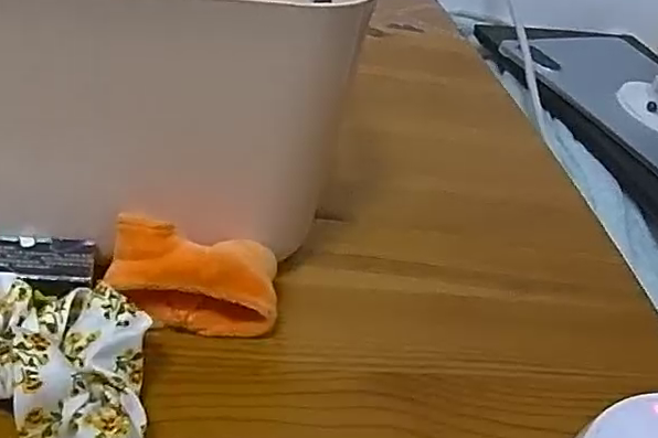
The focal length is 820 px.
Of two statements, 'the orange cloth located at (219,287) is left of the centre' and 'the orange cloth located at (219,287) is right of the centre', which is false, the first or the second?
the second
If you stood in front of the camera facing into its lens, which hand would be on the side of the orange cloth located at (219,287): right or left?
right
